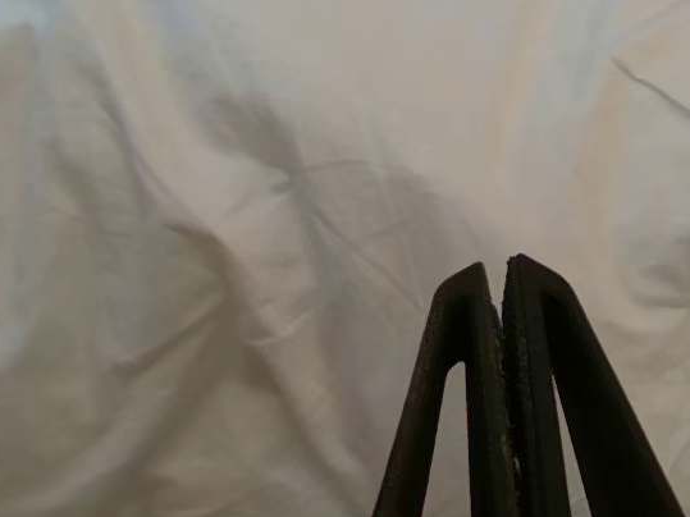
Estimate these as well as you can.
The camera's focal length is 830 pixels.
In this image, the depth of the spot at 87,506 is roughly 47 centimetres.
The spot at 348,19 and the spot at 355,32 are 1 centimetre apart.
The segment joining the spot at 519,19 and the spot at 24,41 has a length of 24 centimetres.
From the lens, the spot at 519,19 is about 42 centimetres away.
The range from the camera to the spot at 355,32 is 41 centimetres.
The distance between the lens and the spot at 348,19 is 42 centimetres.
